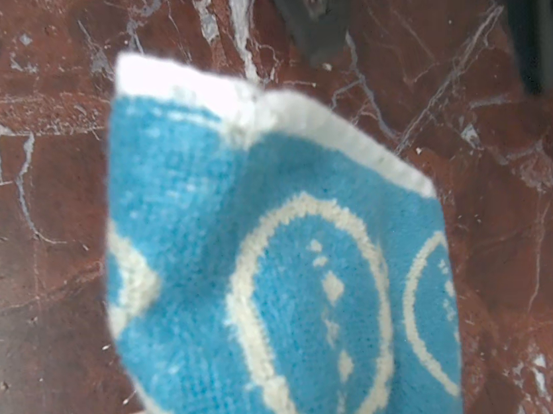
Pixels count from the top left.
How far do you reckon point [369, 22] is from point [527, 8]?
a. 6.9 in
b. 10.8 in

a.

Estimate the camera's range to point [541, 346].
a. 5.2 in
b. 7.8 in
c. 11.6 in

b.

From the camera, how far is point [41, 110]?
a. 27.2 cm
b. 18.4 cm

b.

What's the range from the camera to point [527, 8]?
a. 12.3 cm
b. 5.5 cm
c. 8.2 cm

c.

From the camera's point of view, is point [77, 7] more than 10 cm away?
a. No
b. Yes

b.

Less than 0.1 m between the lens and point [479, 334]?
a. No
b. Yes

a.

